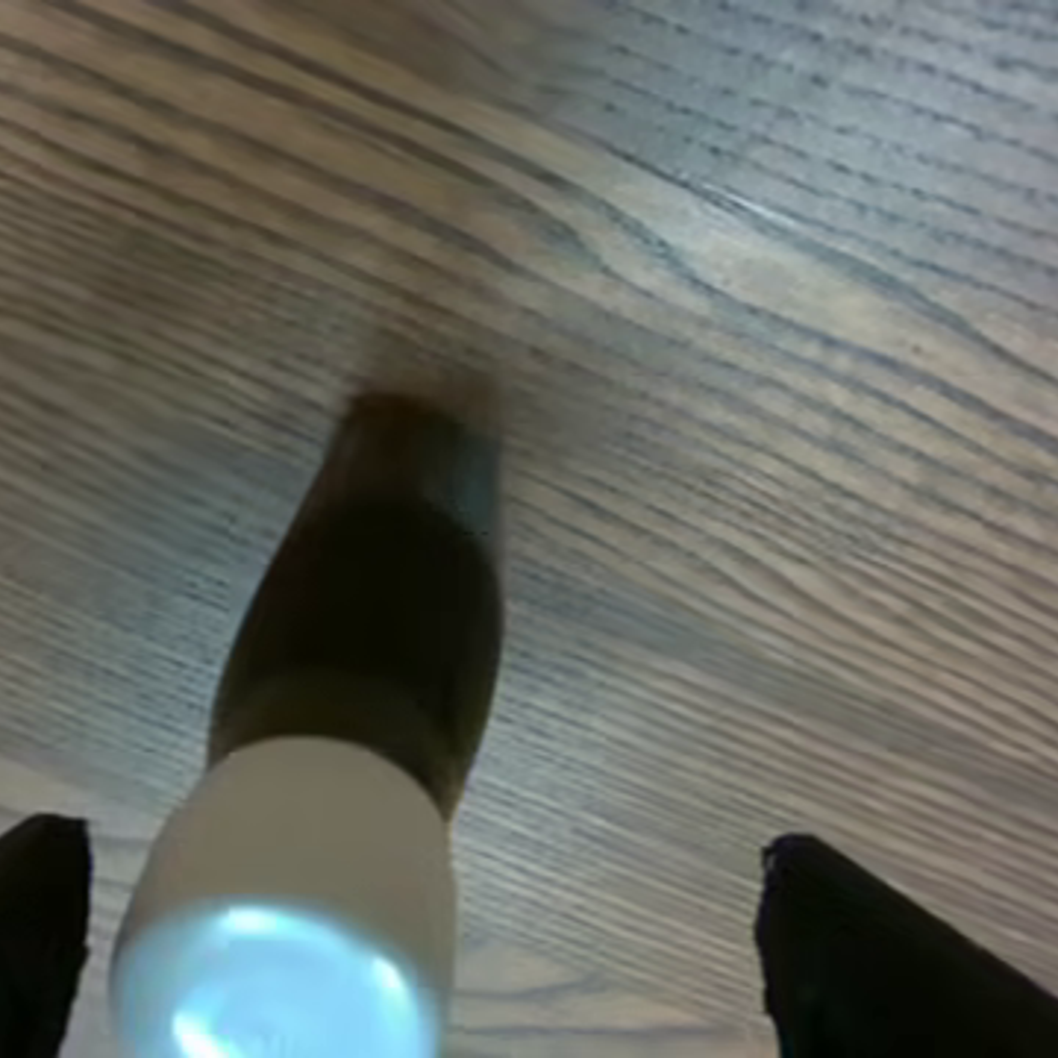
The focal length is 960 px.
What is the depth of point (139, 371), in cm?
17.5
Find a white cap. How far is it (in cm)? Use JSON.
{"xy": [289, 921], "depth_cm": 7.4}
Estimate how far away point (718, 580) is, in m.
0.182
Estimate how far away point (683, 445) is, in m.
0.172
